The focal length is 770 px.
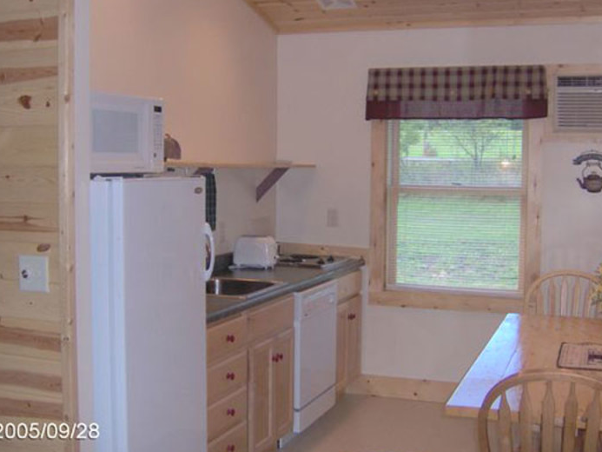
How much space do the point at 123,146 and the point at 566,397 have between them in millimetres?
1805

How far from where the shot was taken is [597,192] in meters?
4.70

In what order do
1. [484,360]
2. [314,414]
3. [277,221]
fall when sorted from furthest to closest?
[277,221] → [314,414] → [484,360]

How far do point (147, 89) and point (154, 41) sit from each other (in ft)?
0.83

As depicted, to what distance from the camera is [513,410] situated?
2.40 m

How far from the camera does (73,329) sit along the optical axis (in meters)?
2.45

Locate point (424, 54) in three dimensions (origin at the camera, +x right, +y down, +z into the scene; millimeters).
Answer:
(804, -1118, 5000)

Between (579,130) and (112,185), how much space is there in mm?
3186

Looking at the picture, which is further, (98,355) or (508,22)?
(508,22)

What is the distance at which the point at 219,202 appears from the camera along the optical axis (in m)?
4.61

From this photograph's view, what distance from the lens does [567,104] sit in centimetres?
470

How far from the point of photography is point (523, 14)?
4.67 metres

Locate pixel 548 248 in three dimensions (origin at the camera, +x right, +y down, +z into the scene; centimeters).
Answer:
(155, 14, 482)

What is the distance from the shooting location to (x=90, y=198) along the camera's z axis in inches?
101

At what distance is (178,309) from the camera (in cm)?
288

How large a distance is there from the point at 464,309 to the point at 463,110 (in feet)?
4.20

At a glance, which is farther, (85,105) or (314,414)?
(314,414)

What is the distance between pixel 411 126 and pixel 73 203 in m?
3.11

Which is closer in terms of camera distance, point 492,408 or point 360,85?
point 492,408

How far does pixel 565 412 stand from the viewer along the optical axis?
2.22 meters

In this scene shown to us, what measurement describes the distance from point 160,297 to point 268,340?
116 cm

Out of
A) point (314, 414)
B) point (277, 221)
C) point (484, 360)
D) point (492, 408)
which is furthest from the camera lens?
point (277, 221)

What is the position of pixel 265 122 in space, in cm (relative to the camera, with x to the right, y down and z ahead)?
(-24, -70, 518)
